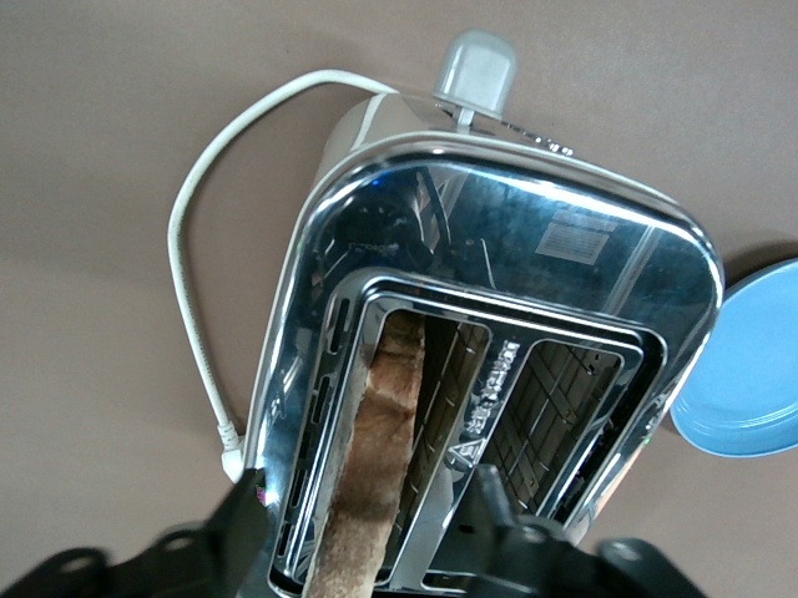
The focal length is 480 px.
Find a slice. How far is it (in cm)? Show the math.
Location: (374, 462)
Endpoints: (347, 452), (408, 469)
Span in the image = sqrt((408 - 347)^2 + (469 - 452)^2) = 63 px
Actual span: about 1.8 cm
Depth = focal length * actual span / span in the image = 480 * 1.8 / 63 = 13.7 cm
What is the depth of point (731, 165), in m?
0.331
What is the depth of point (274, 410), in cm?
16.6
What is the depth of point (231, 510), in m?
0.127
